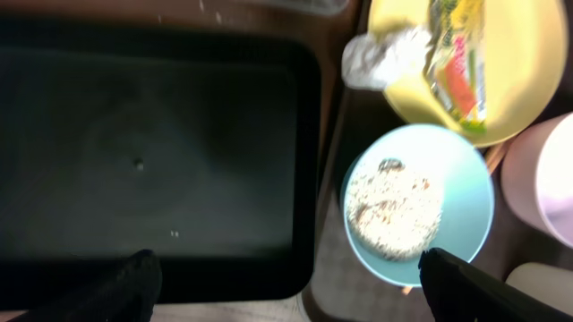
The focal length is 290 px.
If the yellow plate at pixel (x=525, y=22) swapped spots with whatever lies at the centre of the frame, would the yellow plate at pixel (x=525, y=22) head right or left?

left

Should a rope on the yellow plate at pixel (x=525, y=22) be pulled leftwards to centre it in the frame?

yes

